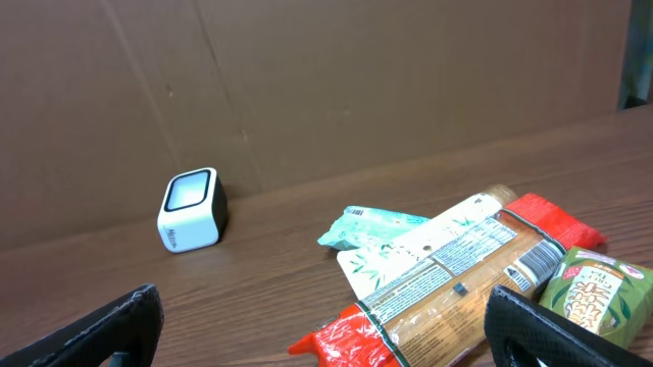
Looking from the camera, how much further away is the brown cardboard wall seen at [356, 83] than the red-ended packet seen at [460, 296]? about 30.7 centimeters
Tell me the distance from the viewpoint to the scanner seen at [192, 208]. about 50.3 centimeters
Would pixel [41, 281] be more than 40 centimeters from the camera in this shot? yes
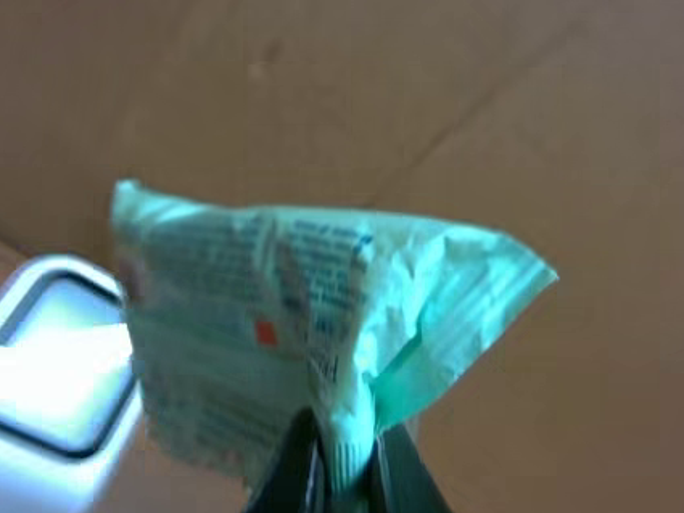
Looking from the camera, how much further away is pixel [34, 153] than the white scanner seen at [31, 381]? about 6.3 centimeters
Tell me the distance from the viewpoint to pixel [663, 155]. about 26.5 centimeters
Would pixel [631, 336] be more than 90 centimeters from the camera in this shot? no
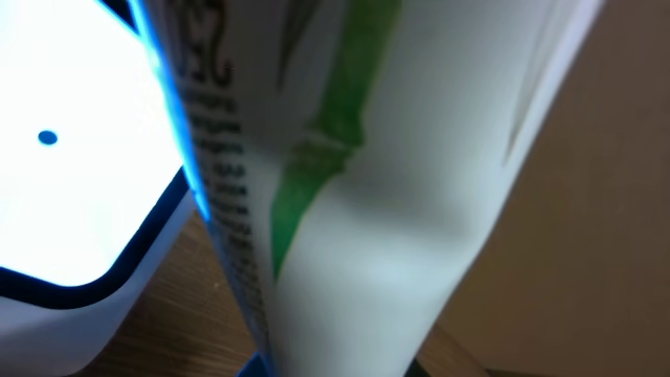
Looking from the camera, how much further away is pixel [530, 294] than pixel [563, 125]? about 16.5 centimeters
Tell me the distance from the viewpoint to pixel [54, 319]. about 9.3 centimeters
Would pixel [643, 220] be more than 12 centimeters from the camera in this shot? yes
